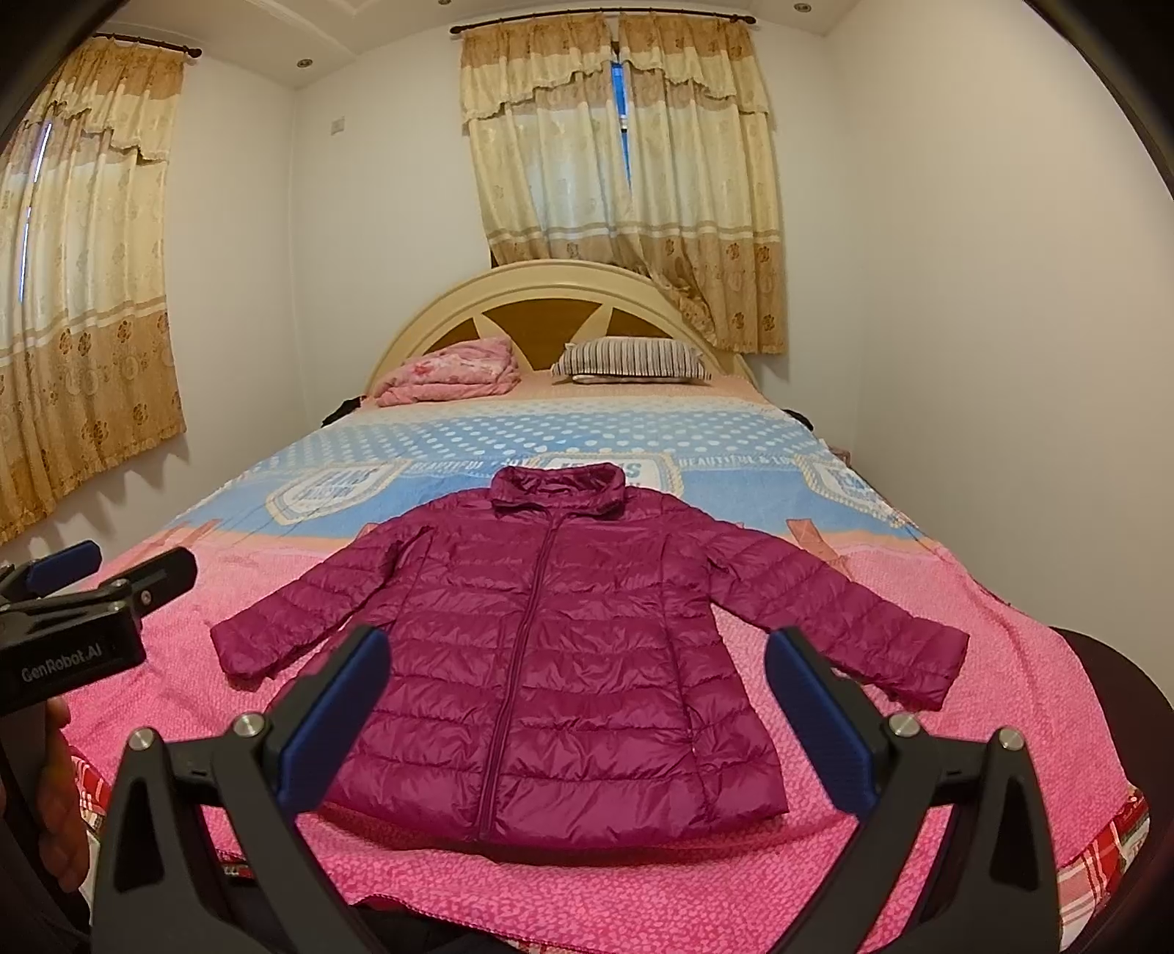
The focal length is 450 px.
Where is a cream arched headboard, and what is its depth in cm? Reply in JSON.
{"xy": [548, 303], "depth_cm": 193.1}
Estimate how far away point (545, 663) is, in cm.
39.4
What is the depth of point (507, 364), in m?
1.879
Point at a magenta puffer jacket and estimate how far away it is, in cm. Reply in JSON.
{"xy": [564, 700], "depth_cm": 35.7}
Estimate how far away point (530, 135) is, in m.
1.612
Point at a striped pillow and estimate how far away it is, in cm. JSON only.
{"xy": [605, 359], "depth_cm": 172.4}
